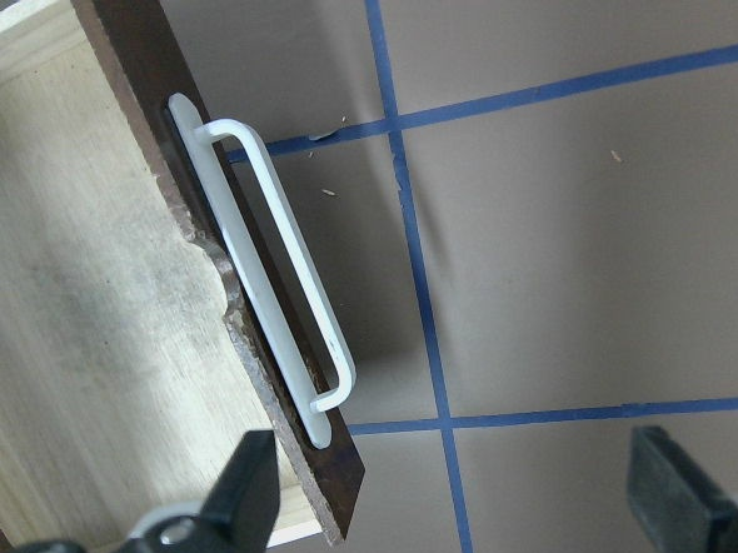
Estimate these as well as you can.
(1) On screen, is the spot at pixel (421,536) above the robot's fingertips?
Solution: no
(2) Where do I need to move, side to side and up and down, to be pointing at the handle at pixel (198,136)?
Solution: left: 125 mm / up: 90 mm
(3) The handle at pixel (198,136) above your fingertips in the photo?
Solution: yes
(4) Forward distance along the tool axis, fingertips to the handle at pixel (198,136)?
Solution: ~162 mm
